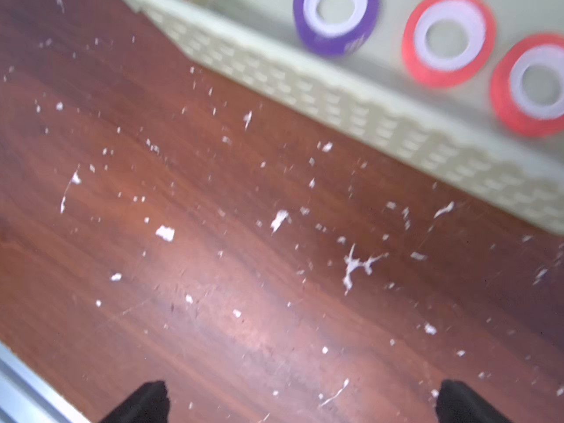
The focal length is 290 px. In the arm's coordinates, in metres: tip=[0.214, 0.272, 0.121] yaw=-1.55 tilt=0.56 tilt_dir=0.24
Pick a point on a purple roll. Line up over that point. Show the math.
Purple roll: at (328, 39)
Where the gripper would land: (310, 326)
Error right in the picture ≈ 0.013 m
Error up in the picture ≈ 0.180 m
Picture right, in the arm's axes = (cos(yaw), sin(yaw)) = (cos(-1.55), sin(-1.55)) = (0.021, -1.000)
Picture up, in the arm's axes = (-sin(yaw), cos(yaw)) = (1.000, 0.021)
Move = error right × picture right + error up × picture up = 0.013 × (0.021, -1.000) + 0.180 × (1.000, 0.021) = (0.180, -0.009) m
New position = tip + move = (0.214, 0.272) + (0.180, -0.009) = (0.394, 0.263) m
Length of the move = √(0.180² + (-0.009)²) = 0.180 m
Lined up to begin with (within 0.02 m)? 0.180 ≥ 0.02, so no
